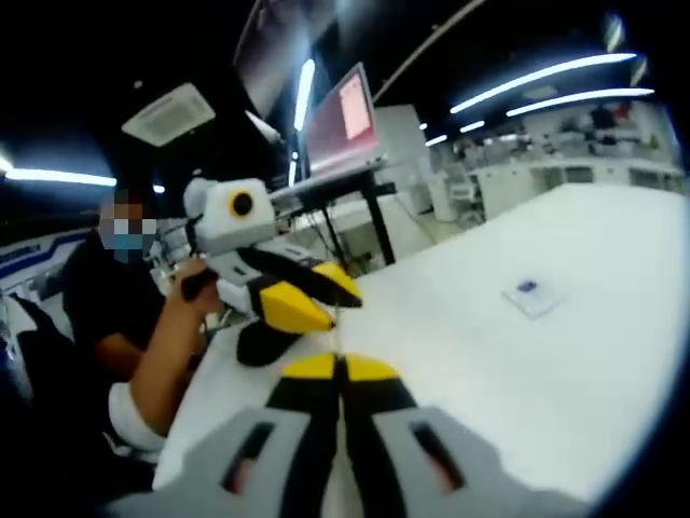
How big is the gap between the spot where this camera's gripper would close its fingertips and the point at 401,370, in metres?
0.06

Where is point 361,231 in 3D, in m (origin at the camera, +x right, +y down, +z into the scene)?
(0.156, -0.191, 1.822)

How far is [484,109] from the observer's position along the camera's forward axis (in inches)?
131.68

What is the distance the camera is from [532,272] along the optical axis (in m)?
0.19

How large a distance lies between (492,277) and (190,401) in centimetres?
37.0

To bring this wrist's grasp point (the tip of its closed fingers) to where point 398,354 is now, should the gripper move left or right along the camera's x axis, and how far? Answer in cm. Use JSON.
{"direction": "right", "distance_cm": 3.6}

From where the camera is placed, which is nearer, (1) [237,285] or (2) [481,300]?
(1) [237,285]

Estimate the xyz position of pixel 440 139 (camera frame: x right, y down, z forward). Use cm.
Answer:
(224.0, -263.7, 433.6)

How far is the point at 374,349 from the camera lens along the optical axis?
0.627ft

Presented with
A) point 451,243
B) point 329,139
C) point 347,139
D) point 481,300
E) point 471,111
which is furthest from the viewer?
point 471,111

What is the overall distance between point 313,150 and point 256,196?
0.53 meters

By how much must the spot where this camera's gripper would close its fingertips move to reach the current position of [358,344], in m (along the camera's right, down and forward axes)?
(0.004, 0.031, 0.078)

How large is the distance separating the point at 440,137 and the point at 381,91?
5.972 ft

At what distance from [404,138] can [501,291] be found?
181.64 inches

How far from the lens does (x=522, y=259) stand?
22.6 centimetres

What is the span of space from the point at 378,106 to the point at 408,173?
159.3 centimetres

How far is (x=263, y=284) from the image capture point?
148mm

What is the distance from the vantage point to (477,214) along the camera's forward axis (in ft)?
8.85

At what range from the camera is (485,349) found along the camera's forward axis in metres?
0.14

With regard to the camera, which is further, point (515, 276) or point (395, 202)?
point (395, 202)

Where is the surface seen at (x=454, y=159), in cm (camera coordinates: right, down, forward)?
(244.5, -209.3, 418.1)

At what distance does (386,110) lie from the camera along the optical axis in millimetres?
3876

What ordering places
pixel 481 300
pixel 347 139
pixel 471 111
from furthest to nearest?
1. pixel 471 111
2. pixel 347 139
3. pixel 481 300

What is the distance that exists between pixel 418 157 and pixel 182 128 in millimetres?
4136

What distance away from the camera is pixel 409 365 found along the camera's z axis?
0.16m

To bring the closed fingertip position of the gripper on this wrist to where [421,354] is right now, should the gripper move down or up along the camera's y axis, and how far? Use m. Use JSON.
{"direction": "down", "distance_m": 0.025}
